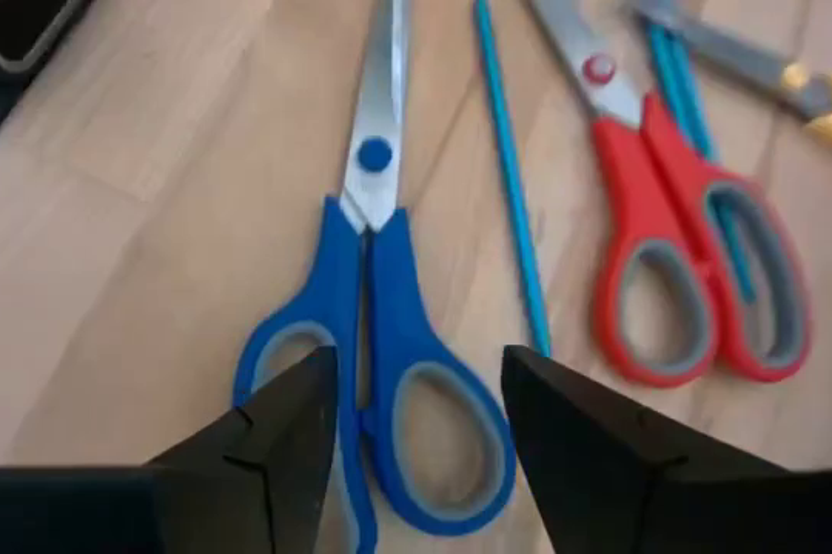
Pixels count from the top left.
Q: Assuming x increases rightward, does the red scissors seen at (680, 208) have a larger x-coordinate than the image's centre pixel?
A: yes
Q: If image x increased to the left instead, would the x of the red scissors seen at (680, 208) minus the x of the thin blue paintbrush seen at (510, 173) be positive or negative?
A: negative
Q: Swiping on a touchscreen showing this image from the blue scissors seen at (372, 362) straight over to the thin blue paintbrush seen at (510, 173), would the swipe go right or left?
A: right
